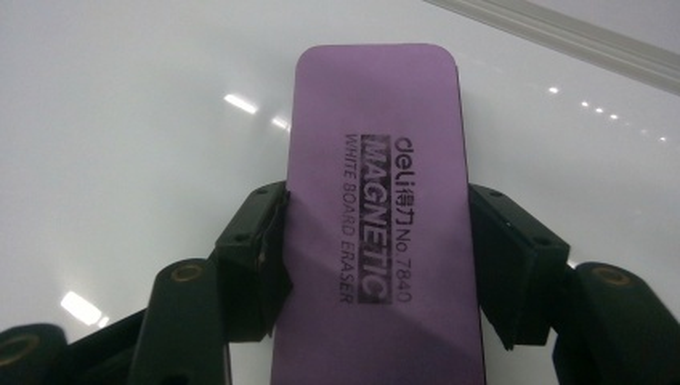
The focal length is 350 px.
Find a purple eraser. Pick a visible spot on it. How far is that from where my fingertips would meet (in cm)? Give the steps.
Where the fingertips would meet: at (366, 219), depth ≈ 11.2 cm
Purple eraser: at (379, 324), depth ≈ 7.8 cm
Ahead = object depth − fingertip depth = 7.8 − 11.2 = -3.4 cm
Right of the fingertips ≈ 0.0 cm
Down from the fingertips ≈ 2.1 cm
Distance = √(ahead² + right² + down²) = √((-3.4)² + 0.0² + 2.1²) = 4.0 cm
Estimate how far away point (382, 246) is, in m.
0.08
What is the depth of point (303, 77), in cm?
9.8
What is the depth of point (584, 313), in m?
0.06
